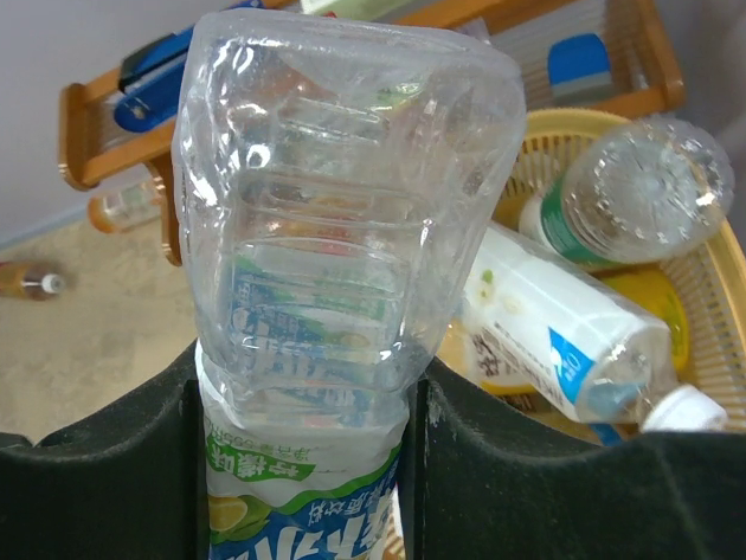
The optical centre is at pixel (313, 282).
Please provide the x, y, z coordinates, in m, of the bottle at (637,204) in a frame centered at the closed fingertips of the gripper and aligned with the camera (x right, y down, z forward). (0.146, -0.051, 0.077)
